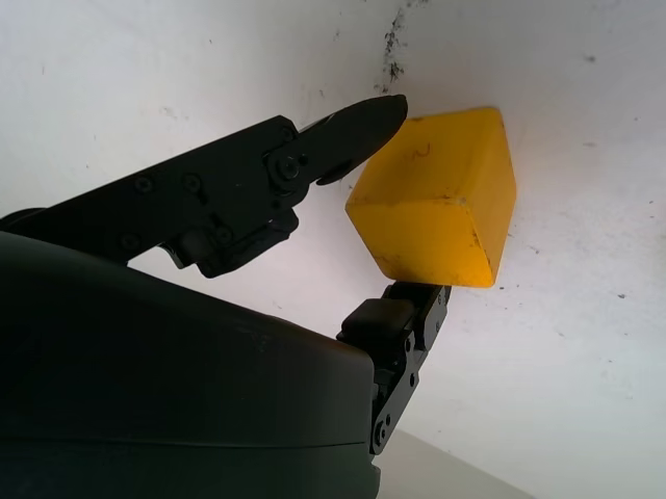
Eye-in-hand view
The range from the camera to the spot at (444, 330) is 12.3 in.
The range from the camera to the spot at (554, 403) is 12.9 in.
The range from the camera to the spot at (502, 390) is 13.9 in.
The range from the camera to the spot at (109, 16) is 8.3 in.
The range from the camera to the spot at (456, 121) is 5.9 in.
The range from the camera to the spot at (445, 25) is 5.5 in.
